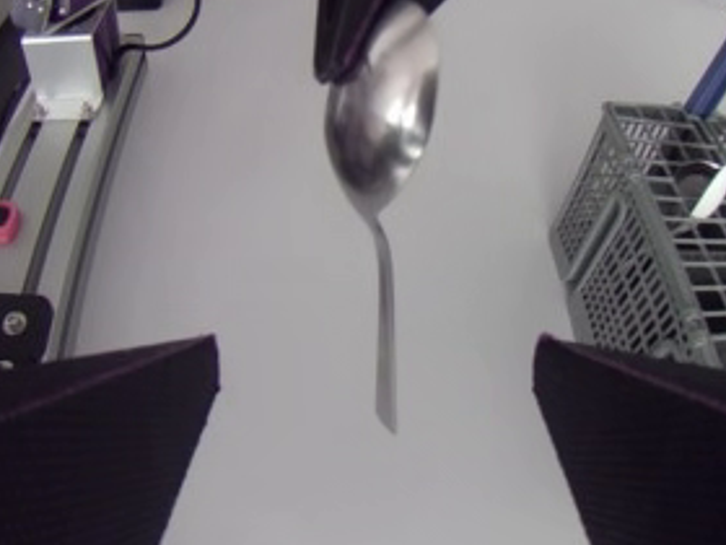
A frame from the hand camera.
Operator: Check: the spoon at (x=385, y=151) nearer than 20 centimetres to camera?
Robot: Yes
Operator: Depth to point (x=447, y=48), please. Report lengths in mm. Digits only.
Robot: 556
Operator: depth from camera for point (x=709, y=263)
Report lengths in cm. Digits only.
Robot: 25
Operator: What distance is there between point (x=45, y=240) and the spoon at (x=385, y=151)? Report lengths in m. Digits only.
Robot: 0.30
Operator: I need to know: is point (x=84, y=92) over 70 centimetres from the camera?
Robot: No
